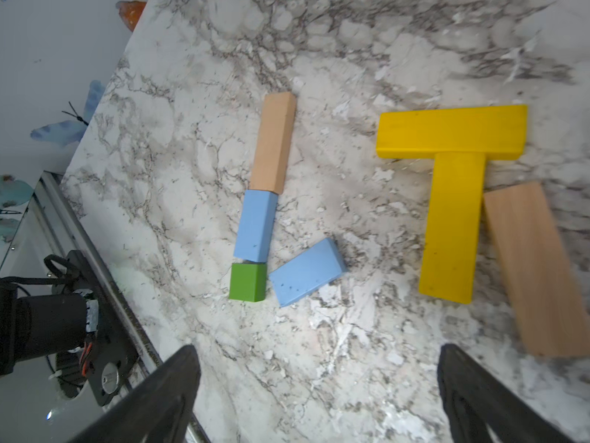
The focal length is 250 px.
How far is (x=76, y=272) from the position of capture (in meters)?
0.356

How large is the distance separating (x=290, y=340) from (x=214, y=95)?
0.269m

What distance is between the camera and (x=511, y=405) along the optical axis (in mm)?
64

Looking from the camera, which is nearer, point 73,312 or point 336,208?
point 336,208

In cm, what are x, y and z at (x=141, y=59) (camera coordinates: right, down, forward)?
(-23.2, -23.0, 39.3)

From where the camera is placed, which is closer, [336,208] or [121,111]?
[336,208]

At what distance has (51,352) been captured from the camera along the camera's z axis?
0.292 meters

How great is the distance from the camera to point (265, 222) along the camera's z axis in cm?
22.7

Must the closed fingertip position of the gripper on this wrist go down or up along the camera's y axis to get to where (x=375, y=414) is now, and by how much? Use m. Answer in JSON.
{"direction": "down", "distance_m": 0.078}

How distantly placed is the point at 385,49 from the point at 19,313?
43.4 cm

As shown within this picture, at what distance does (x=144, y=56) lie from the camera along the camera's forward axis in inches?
15.37

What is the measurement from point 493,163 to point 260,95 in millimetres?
223

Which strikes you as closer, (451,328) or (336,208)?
(451,328)

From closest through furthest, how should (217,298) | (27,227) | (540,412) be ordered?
(540,412), (217,298), (27,227)

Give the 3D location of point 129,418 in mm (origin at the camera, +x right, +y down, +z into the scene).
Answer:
(-43, 48, 68)

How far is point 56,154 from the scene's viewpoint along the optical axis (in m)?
0.489

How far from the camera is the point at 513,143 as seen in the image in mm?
145

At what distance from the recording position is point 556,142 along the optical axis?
0.480 feet

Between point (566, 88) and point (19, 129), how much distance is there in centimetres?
69.9

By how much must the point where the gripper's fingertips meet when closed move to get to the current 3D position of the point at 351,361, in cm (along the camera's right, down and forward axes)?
(3.6, 4.9, 9.1)

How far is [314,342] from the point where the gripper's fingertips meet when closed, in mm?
115

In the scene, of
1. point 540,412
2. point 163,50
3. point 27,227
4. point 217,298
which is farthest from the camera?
point 27,227

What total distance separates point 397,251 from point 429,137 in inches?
3.11

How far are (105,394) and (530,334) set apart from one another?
0.392 m

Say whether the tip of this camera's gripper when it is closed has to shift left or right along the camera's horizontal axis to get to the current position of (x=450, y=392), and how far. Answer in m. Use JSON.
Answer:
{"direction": "right", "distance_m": 0.050}

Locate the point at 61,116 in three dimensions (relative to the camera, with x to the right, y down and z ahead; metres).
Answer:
(-0.412, -0.173, 0.468)

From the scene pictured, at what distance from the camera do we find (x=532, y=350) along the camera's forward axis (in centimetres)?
12.8
